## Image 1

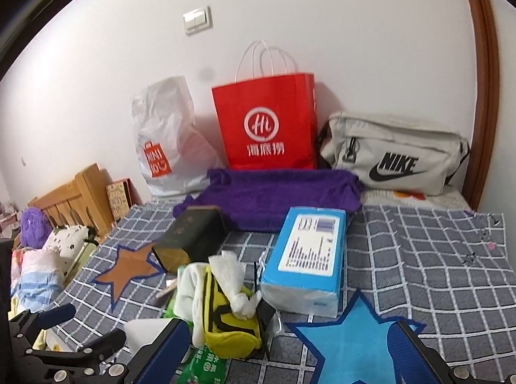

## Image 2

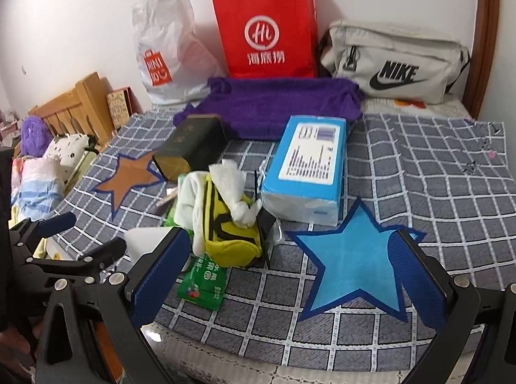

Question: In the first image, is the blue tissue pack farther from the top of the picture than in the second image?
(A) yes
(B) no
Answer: (A)

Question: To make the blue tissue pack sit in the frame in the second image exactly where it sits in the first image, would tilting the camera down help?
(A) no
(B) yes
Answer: (A)

